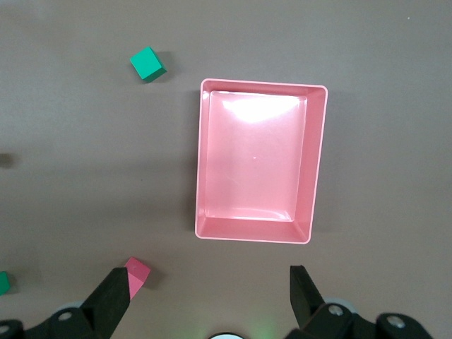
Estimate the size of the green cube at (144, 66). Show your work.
Actual size ≈ 5.3 cm
Edges: (137, 72), (158, 58)
Size in pixels = √((158 - 137)² + (72 - 58)²) = 25 px
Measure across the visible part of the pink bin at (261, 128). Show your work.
Actual size ≈ 32.4 cm
Edges: (255, 240), (264, 82)
Size in pixels = √((264 - 255)² + (240 - 82)²) = 158 px
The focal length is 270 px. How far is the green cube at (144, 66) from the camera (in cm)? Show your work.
Distance from the camera = focal length · actual size / size in pixels = 270 · 5.3 / 25 = 57.2 cm
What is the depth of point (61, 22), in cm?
58.7
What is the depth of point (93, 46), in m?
0.595
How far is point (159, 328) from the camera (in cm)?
73.3
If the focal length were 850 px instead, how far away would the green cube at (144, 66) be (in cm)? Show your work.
Distance from the camera = focal length · actual size / size in pixels = 850 · 5.3 / 25 = 180.2 cm
